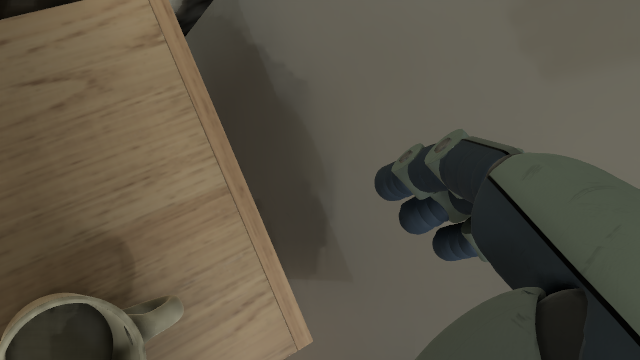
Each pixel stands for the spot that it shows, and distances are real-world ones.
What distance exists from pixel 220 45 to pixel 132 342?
0.348 m

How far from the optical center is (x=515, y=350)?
75 mm

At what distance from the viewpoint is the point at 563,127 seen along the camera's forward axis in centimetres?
31.6

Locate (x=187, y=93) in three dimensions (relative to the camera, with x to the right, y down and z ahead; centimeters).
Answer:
(-10.6, -6.9, 48.8)

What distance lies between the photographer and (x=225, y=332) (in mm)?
478

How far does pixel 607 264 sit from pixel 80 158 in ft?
1.397

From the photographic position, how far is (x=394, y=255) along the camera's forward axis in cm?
49.9

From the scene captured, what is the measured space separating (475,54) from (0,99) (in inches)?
12.68

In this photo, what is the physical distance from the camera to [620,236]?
79mm

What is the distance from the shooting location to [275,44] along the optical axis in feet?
1.739

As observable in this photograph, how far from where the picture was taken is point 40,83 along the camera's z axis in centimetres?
43.9

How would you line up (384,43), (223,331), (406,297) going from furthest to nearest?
1. (406,297)
2. (223,331)
3. (384,43)

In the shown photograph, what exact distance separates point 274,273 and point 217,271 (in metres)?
0.049

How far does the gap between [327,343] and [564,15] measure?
0.489 meters

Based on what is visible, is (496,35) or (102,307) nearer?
(496,35)

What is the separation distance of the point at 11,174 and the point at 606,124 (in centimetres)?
37.6

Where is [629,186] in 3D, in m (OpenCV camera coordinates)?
(0.050, 0.001, 0.098)

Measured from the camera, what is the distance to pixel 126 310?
1.394 feet

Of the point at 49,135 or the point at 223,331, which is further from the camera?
the point at 223,331

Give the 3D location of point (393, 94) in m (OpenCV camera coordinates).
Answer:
(0.051, -0.059, 0.421)

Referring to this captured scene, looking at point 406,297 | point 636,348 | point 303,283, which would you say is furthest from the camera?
point 303,283

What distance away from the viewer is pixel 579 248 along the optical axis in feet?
0.271

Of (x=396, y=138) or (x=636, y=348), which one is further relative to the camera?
(x=396, y=138)
